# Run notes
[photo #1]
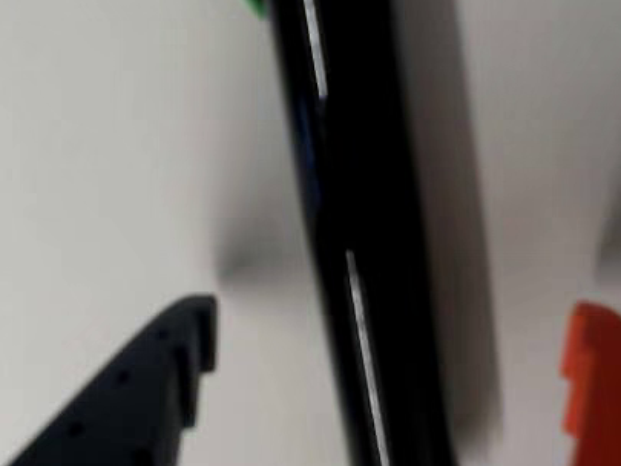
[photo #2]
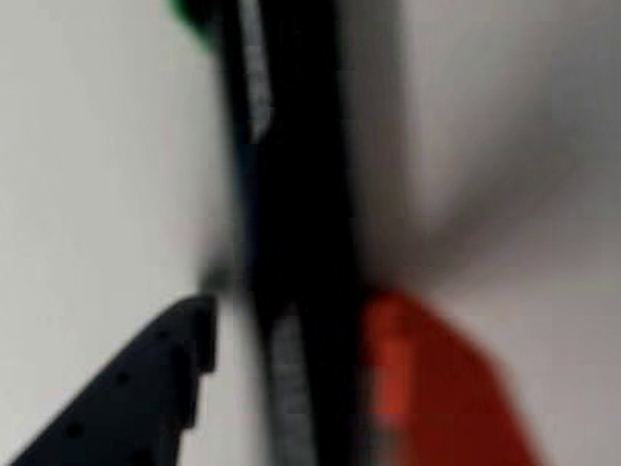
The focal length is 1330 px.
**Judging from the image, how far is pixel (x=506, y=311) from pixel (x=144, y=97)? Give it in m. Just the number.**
0.039

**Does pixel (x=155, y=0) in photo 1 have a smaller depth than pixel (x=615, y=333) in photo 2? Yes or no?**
Yes.

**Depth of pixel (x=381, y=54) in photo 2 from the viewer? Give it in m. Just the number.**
0.110

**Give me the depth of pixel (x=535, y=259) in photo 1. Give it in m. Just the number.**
0.114

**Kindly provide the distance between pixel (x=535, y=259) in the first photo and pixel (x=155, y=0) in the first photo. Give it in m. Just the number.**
0.039

